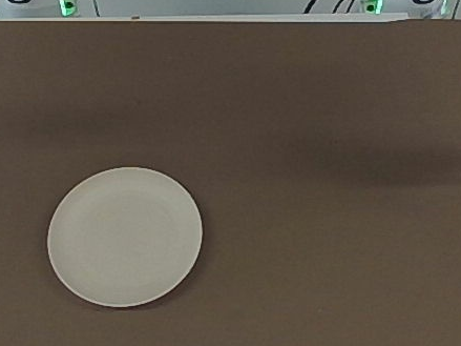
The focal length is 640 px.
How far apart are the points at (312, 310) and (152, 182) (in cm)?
31.1
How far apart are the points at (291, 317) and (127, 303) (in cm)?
23.1
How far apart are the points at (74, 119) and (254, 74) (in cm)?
33.2
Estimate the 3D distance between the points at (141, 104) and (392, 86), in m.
0.451
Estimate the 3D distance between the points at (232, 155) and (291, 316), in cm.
28.8
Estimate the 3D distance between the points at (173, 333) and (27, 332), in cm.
20.1
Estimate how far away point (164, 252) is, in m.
0.955
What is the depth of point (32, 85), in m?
1.145
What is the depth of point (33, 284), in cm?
92.6
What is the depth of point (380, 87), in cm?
116.4
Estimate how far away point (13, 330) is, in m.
0.890
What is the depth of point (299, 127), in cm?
110.3
